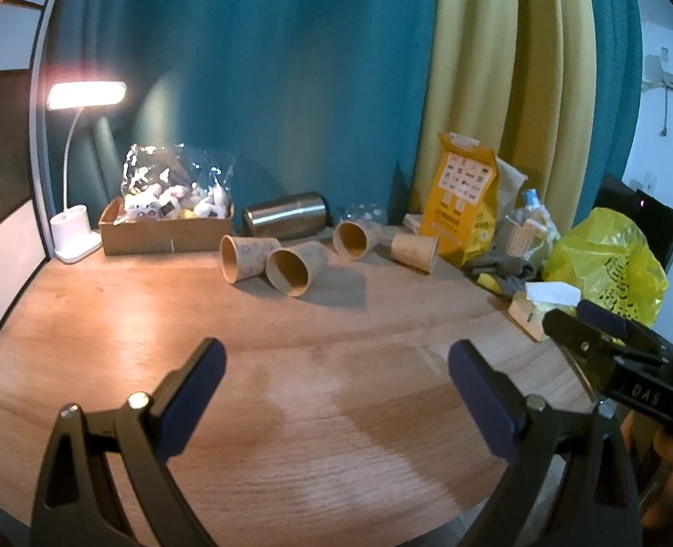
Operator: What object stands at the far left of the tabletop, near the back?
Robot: It is a white desk lamp that is switched on.
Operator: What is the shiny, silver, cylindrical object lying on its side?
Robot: A metal tumbler or flask
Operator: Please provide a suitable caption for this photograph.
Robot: A robotic gripper faces a wooden tabletop with assorted household items arranged towards the back.
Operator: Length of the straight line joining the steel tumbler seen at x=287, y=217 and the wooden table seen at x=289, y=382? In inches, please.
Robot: 12.5
